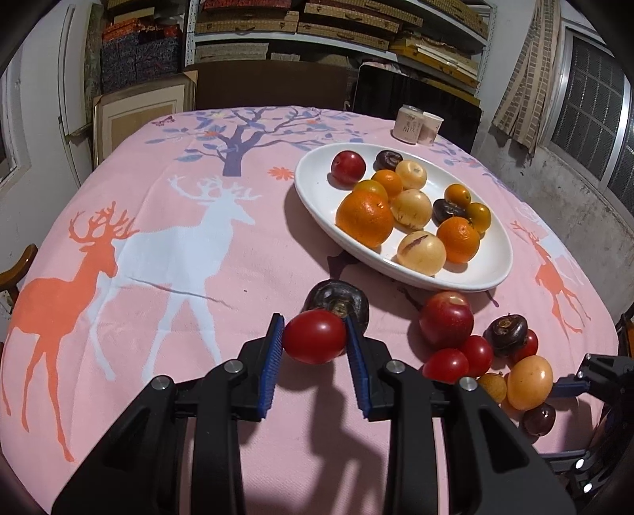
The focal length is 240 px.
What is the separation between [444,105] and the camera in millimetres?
1173

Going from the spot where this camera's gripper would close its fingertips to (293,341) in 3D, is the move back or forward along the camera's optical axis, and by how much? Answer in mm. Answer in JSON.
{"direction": "back", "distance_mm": 19}

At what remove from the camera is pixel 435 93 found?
1111mm

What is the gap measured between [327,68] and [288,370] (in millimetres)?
1429

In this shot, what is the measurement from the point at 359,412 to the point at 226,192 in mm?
230

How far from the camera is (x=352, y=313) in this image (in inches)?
5.26

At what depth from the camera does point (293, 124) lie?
17.98 inches

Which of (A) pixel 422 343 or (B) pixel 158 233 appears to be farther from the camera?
(B) pixel 158 233

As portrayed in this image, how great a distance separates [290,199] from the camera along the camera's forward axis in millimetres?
248

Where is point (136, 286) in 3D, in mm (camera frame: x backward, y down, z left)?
(-144, 18, 130)

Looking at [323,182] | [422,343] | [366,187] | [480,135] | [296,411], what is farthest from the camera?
[480,135]

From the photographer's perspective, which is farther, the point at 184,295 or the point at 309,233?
the point at 309,233

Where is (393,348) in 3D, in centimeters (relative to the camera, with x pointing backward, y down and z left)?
(-14.9, 5.8, -5.3)

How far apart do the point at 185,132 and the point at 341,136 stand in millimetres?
307

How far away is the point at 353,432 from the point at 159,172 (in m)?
0.329

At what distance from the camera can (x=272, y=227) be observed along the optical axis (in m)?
0.211

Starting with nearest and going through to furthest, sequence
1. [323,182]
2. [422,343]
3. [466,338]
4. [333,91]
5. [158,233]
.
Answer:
1. [466,338]
2. [422,343]
3. [158,233]
4. [323,182]
5. [333,91]

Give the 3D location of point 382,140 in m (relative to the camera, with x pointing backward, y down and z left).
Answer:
(-0.475, -0.267, -0.152)

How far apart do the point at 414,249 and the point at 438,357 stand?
3.22 inches

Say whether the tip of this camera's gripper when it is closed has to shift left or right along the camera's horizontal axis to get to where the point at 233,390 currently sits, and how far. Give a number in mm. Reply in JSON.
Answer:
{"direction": "left", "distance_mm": 26}

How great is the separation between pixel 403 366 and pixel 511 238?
1.135ft

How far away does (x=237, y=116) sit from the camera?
46.5 centimetres

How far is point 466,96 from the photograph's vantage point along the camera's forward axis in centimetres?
115.3

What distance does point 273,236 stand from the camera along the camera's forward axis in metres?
0.202

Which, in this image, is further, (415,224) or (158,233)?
(415,224)

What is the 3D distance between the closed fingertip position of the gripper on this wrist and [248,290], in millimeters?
56

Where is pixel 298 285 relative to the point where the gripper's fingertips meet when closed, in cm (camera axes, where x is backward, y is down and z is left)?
(-4.2, -1.8, 1.1)
